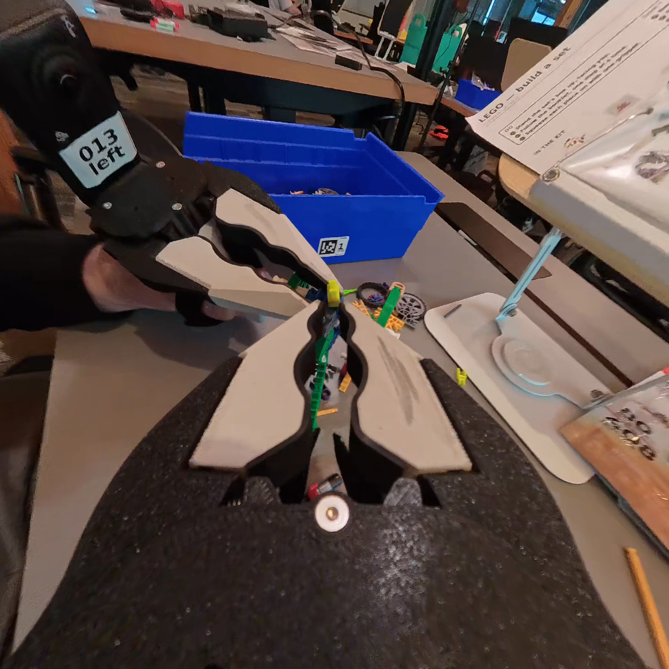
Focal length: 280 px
**Is point (50, 27) in front of point (100, 422), as seen from the camera?
A: Yes
B: No**
A

**camera to point (189, 43) longer than camera to the grey table @ (108, 362)?
A: Yes
B: No**
A

**what is distance of point (474, 270) to the camera
A: 30 inches
B: 18 inches**
B

**Depth estimate for point (320, 216), please.
A: 12 inches
B: 7 inches
C: 4 inches**
A

**Range to point (248, 306)?
A: 6 inches
B: 12 inches**
A

**Distance between the grey table @ (108, 362) and point (248, 306) please
A: 14 inches
B: 7 inches**
B

**Work out how far point (463, 368) is from the camera's viewpoint.
A: 26 inches
B: 6 inches
C: 12 inches**
C

